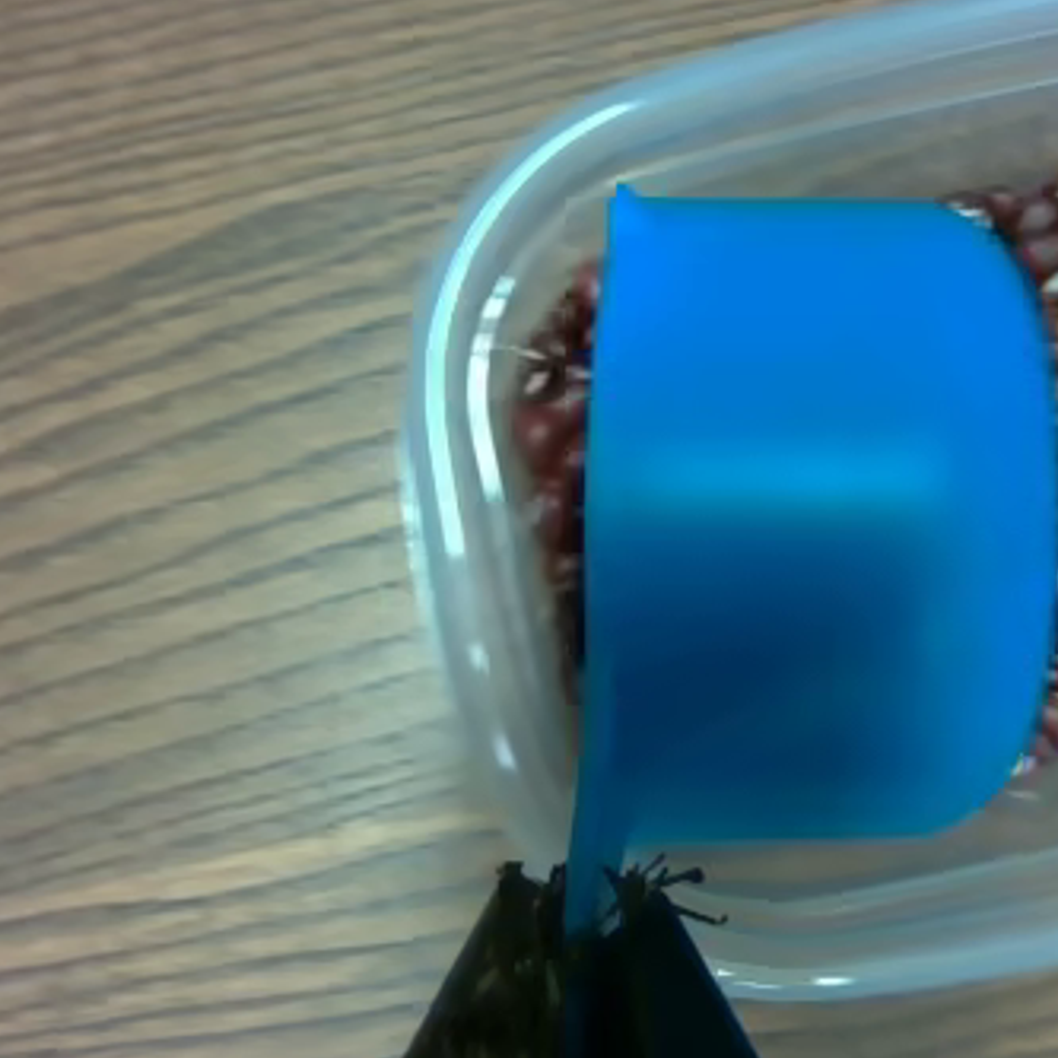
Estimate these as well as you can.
I need the width of the blue plastic scoop at (824, 516). Report lengths in m. 0.048
Depth estimate for the blue plastic scoop at (824, 516), please. Report lengths in m. 0.101
Give the true size of the blue plastic scoop at (824, 516) along its longest axis. Report lengths in m. 0.072
